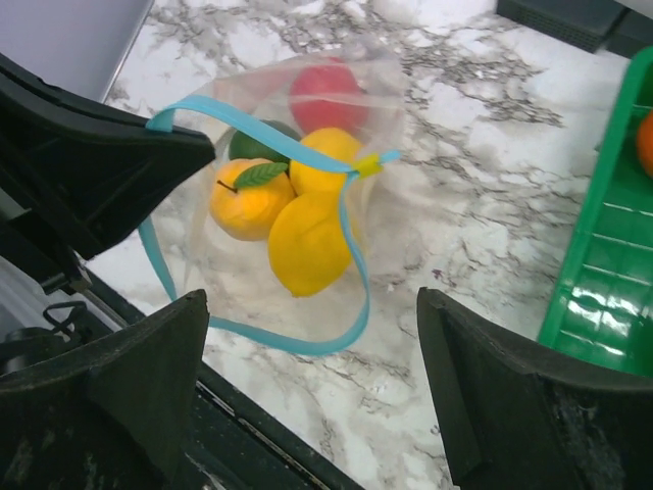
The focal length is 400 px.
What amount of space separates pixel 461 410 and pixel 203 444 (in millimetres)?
410

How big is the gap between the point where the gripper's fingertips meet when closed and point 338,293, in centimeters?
25.6

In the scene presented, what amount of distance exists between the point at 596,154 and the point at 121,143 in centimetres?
36.1

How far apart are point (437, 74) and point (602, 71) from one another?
0.467ft

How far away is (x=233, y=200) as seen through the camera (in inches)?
12.52

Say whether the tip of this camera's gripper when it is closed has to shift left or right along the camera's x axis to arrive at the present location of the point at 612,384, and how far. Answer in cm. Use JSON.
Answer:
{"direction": "right", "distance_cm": 4.9}

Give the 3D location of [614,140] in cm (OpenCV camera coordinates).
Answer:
(20.3, -7.6, 28.1)

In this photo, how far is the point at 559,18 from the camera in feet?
1.115

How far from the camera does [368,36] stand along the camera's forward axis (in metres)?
0.428

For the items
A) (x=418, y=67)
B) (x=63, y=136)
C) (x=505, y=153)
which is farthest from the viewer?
(x=418, y=67)

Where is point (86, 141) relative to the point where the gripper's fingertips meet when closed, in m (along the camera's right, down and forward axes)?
(-0.094, -0.063, 0.014)

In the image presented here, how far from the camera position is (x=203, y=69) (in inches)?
19.88

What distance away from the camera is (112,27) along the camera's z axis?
0.578m

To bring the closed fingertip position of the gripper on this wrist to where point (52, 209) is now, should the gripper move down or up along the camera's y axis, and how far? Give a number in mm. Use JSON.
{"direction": "up", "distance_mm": 35}

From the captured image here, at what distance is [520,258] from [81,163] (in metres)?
0.330

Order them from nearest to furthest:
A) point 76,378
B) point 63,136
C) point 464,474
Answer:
1. point 76,378
2. point 464,474
3. point 63,136

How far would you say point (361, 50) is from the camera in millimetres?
429

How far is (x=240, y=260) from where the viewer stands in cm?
44.8

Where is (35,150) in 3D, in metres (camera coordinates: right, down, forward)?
(-0.116, -0.038, 0.156)

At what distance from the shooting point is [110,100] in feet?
1.830

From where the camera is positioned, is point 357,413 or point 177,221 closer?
point 357,413

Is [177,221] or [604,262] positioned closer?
[604,262]

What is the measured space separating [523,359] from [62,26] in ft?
2.226

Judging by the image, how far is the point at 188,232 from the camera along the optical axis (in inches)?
18.86

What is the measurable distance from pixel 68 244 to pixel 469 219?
1.024 ft

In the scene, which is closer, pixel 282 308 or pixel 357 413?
pixel 357 413

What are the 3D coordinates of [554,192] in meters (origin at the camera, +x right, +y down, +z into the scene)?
(0.196, -0.048, 0.346)
